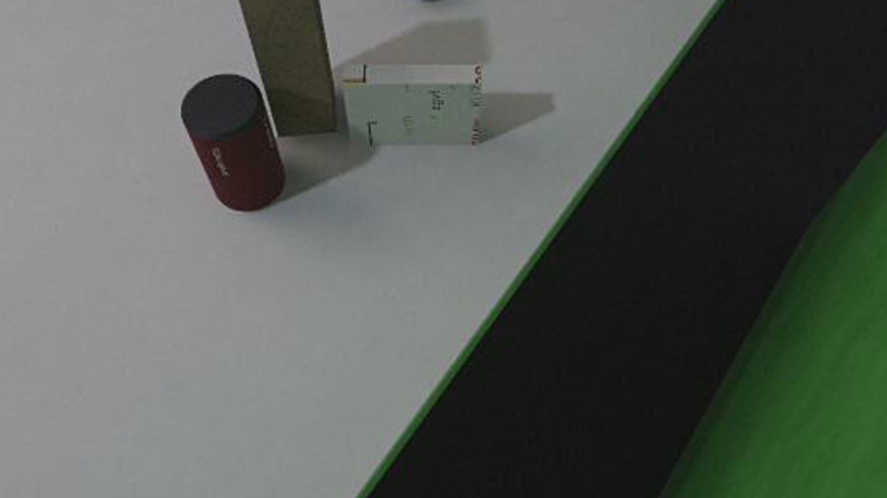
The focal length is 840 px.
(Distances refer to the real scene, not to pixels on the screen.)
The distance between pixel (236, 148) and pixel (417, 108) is 0.17 metres.
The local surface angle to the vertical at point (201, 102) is 90 degrees.
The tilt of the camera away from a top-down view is 27 degrees.
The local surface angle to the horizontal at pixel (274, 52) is 90 degrees.
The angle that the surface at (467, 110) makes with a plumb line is 0 degrees.
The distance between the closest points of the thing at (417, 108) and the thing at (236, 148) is 0.07 metres.
